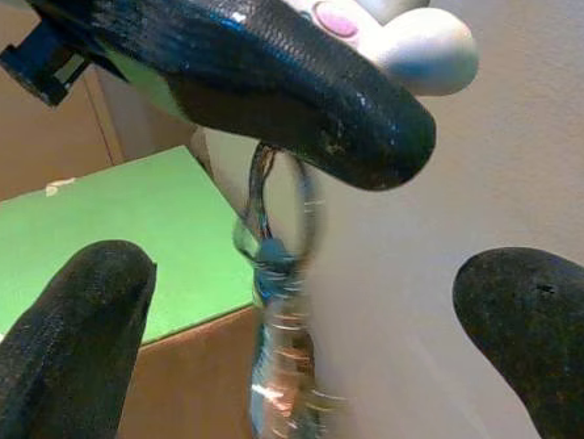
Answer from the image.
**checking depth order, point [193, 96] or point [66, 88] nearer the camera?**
point [193, 96]

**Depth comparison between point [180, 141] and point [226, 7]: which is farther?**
point [180, 141]

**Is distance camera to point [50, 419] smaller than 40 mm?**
No.

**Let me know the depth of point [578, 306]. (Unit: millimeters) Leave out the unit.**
75

